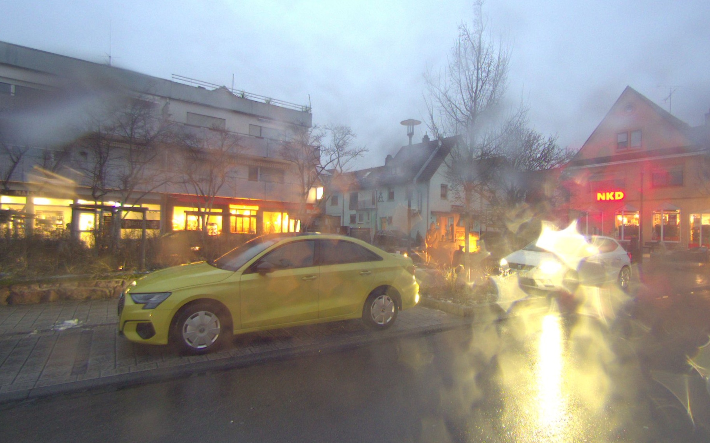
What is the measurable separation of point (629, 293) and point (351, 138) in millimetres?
7855

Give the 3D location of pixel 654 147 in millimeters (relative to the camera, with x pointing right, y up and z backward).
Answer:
(23308, 5568, -30274)

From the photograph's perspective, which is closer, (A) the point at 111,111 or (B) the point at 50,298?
(B) the point at 50,298

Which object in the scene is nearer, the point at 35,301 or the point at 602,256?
the point at 35,301

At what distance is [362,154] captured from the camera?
1155 cm

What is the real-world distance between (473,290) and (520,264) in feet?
5.86

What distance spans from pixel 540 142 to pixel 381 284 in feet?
54.6

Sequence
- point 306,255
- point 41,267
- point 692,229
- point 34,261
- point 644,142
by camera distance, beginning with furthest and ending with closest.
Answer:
point 644,142 > point 692,229 > point 34,261 > point 41,267 > point 306,255

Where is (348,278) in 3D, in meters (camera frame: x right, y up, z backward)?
(-0.10, -0.80, -5.61)

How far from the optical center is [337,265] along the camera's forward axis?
5.57m

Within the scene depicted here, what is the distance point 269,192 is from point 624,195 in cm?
2850

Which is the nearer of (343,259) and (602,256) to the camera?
(343,259)

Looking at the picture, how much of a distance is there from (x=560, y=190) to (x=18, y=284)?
65.3ft

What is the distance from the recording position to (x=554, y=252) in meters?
9.36

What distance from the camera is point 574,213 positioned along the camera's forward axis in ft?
115

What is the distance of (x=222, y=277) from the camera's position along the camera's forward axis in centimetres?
480

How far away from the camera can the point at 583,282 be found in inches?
376

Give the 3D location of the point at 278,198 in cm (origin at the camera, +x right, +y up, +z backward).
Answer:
(-534, 153, -2684)

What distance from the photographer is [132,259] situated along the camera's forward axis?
9.35 m

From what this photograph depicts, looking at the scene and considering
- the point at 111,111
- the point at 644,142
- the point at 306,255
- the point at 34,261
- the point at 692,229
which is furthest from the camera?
the point at 644,142

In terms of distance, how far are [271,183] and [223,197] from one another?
3413 millimetres

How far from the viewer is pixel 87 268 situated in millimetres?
8473

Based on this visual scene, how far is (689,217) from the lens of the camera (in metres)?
28.7
